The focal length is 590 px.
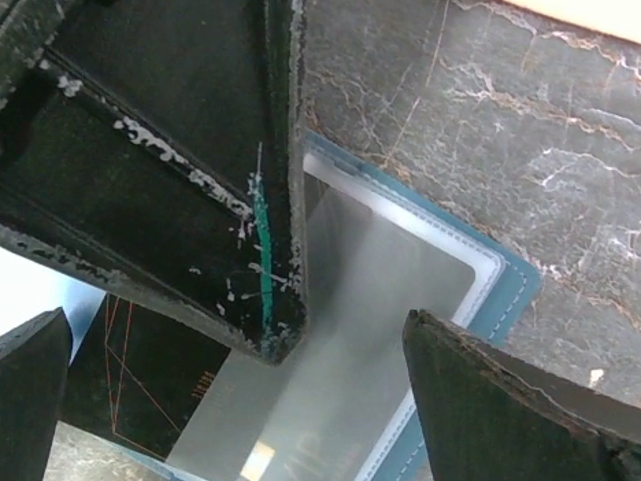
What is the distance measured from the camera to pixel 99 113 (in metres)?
0.085

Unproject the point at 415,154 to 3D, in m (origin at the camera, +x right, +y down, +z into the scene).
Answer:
(0.026, -0.024, 0.171)

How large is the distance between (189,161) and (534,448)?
68 mm

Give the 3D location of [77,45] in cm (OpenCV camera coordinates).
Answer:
(-3.6, -2.9, 8.3)

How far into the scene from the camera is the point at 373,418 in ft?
0.559

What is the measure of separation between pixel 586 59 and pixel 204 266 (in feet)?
0.425

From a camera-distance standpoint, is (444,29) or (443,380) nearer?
(443,380)

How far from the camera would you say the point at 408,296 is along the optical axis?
0.171 meters

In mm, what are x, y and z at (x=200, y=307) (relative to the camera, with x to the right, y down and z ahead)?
(-23, 13, 111)

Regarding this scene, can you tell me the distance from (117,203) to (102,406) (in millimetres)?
84

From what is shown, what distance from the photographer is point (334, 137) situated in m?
0.168

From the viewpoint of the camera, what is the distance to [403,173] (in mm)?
171

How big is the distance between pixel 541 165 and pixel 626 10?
46mm

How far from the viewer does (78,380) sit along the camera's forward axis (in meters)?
0.154

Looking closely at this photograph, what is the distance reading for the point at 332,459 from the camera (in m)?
0.169

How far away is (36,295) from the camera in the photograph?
0.505 ft

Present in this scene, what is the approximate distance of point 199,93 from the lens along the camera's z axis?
96 mm

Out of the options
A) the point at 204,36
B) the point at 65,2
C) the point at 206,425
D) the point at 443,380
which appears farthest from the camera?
the point at 206,425

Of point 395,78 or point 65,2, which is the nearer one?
point 65,2

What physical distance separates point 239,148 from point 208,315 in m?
0.032

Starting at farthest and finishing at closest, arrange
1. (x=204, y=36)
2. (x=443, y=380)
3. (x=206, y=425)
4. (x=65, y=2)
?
(x=206, y=425), (x=443, y=380), (x=204, y=36), (x=65, y=2)

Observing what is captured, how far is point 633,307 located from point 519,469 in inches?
4.22
